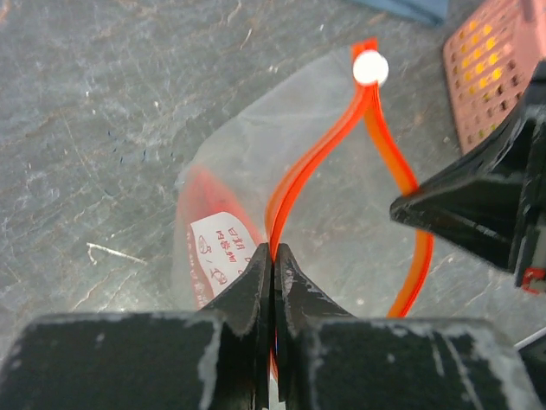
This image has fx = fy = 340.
[request] The point at column 40, row 213 vs the point at column 277, row 266, which is nearer the lens?
[reply] Between the point at column 40, row 213 and the point at column 277, row 266, the lens is nearest to the point at column 277, row 266.
[request] Along the viewing direction, how far away is the point at column 111, row 220? [metres]
[reply] The point at column 111, row 220 appears at a camera distance of 0.391 metres.
[request] Along the viewing direction, how far away is the point at column 119, row 282? [metres]
[reply] The range from the camera to the point at column 119, row 282 is 0.383 metres.
[request] Checking: how far is the point at column 119, row 282 from the point at column 57, row 135? [metres]
[reply] The distance from the point at column 119, row 282 to the point at column 57, row 135 is 0.185 metres.
[request] Estimate how far from the lens the point at column 57, row 135 is. [metres]
[reply] The distance from the camera to the point at column 57, row 135 is 0.391 metres.
[request] From this vantage point, how far off is the point at column 29, row 103? [metres]
[reply] In camera coordinates, the point at column 29, row 103 has a depth of 0.390 metres.
[request] Give me the depth of the point at column 45, row 78. [metres]
[reply] The depth of the point at column 45, row 78 is 0.398 metres.
